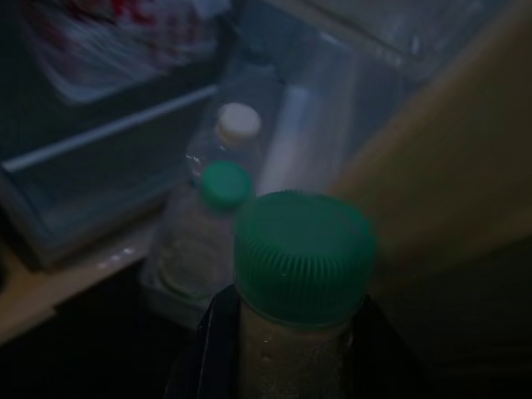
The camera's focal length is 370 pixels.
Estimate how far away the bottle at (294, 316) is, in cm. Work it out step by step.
Actual size: about 2.3 cm
Opposite edges: (240, 316), (353, 316)
Size in pixels = 353 - 240 = 113 px
Depth = focal length * actual size / size in pixels = 370 * 2.3 / 113 = 7.5 cm
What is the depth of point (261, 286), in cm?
7.0
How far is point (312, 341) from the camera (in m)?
0.074
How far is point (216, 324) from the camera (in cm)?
7.5
